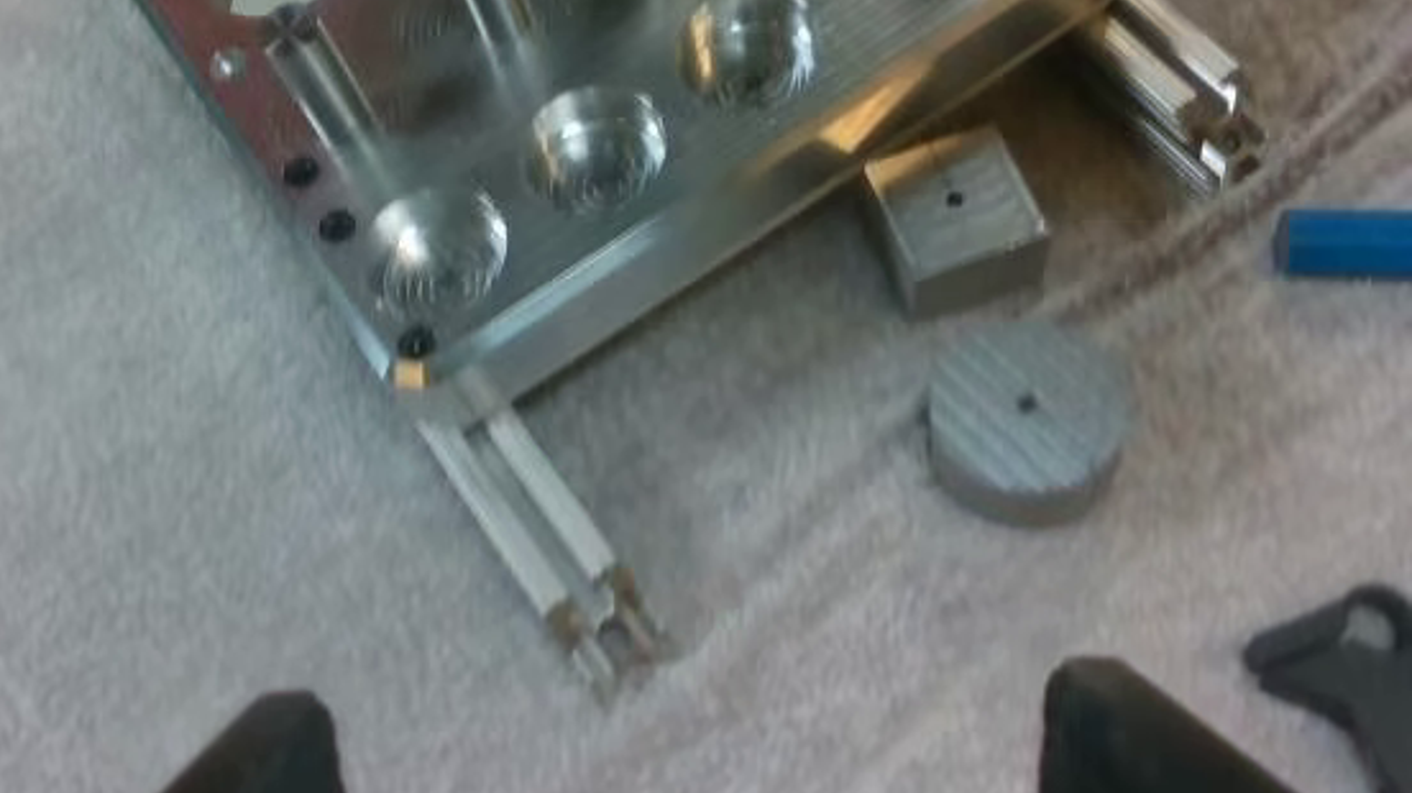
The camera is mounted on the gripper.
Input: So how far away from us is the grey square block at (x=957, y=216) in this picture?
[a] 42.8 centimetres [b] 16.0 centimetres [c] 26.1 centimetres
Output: [a]
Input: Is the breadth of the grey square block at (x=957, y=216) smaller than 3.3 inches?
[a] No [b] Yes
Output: [b]
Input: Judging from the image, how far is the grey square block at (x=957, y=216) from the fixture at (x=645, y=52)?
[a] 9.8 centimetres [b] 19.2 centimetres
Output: [a]
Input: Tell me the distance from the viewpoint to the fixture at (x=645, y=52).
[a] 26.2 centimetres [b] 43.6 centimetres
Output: [b]
